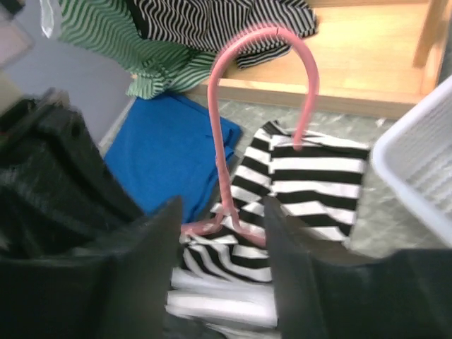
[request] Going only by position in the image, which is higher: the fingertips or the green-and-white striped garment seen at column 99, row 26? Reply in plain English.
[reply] In the image, the green-and-white striped garment seen at column 99, row 26 appears higher than the fingertips.
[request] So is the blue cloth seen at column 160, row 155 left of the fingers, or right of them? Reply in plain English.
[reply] Left!
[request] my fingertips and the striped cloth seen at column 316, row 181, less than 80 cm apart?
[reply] Yes.
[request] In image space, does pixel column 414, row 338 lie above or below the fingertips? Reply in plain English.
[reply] In the image, pixel column 414, row 338 is below the fingertips.
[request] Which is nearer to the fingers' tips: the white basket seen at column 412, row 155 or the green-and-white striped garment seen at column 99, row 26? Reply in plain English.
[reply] It's the white basket that's closer.
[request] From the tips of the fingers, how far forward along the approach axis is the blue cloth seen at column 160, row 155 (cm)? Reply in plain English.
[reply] The blue cloth seen at column 160, row 155: 28.8 cm.
